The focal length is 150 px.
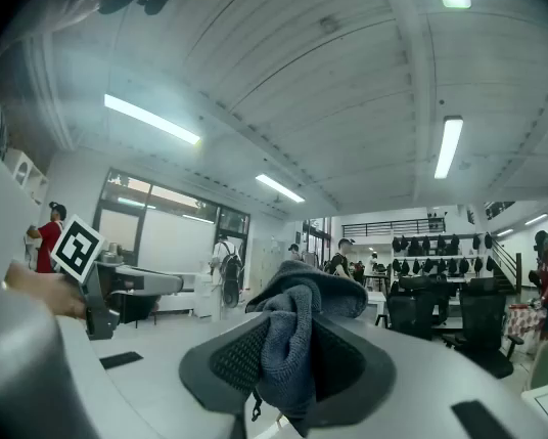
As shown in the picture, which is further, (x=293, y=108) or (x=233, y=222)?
(x=233, y=222)

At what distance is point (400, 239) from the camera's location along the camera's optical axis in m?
2.36

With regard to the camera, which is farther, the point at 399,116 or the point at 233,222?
the point at 233,222

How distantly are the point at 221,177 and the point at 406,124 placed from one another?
3.38m

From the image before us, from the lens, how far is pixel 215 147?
7.896 ft

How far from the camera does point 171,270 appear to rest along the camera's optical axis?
3.05m

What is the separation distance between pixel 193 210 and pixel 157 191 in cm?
90.5

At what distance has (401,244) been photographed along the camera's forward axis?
7.659ft

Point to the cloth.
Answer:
(285,362)

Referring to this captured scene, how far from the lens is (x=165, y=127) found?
146.3 centimetres

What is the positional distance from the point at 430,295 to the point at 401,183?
2409 mm

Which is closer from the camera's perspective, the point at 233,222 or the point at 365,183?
the point at 365,183

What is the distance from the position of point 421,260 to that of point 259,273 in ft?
12.03

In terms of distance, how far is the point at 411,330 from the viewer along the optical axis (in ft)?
2.79

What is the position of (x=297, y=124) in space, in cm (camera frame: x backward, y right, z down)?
(-179.4, 26.3, -119.9)

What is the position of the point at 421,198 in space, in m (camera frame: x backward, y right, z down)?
(-2.674, 3.378, -0.587)

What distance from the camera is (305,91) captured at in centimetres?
134.9

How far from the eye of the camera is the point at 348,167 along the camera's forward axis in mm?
2456
